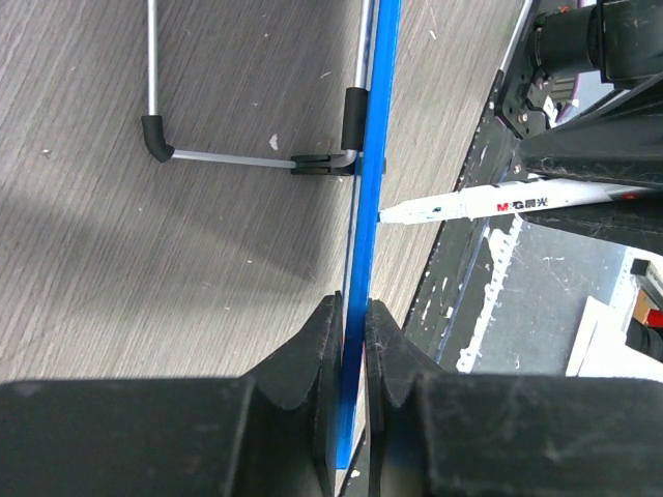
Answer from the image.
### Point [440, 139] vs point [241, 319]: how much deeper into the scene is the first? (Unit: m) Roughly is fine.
0.10

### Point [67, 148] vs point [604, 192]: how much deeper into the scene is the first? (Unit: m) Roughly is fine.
0.11

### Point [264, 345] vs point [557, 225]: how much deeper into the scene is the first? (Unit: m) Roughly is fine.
0.19

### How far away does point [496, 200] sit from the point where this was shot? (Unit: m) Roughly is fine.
0.14

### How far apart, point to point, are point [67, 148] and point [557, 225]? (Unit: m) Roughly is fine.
0.23

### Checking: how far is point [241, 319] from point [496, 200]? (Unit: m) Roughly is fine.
0.22

